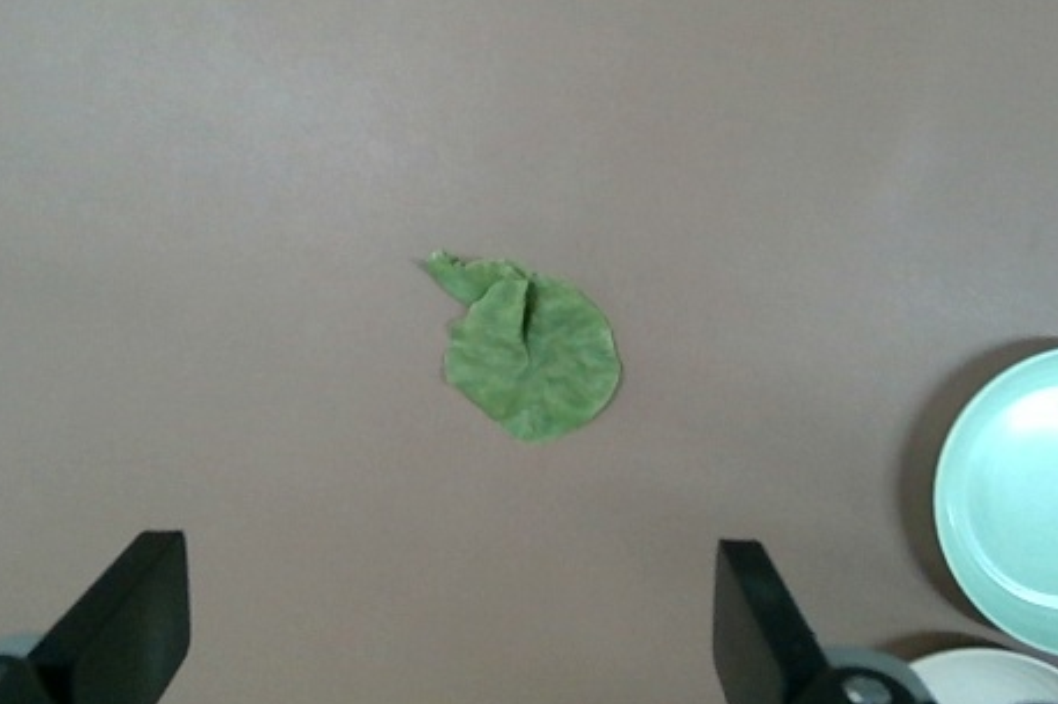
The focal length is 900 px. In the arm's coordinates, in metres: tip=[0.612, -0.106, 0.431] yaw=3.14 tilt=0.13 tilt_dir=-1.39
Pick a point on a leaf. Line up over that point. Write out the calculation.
Leaf: at (531, 355)
Spot straight below the gripper: (512, 364)
Gap right in the picture ≈ 0.013 m
Gap up in the picture ≈ 0.006 m
Picture right, in the arm's axes = (cos(yaw), sin(yaw)) = (cos(3.14), sin(3.14)) = (-1.000, 0.002)
Picture up, in the arm's axes = (-sin(yaw), cos(yaw)) = (-0.002, -1.000)
Move = gap right × picture right + gap up × picture up = 0.013 × (-1.000, 0.002) + 0.006 × (-0.002, -1.000) = (-0.013, -0.006) m
New position = tip + move = (0.612, -0.106) + (-0.013, -0.006) = (0.599, -0.112) m
Distance to move = √((-0.013)² + (-0.006)²) = 0.014 m
Lined up already (within 0.02 m)? 0.014 < 0.02, so yes
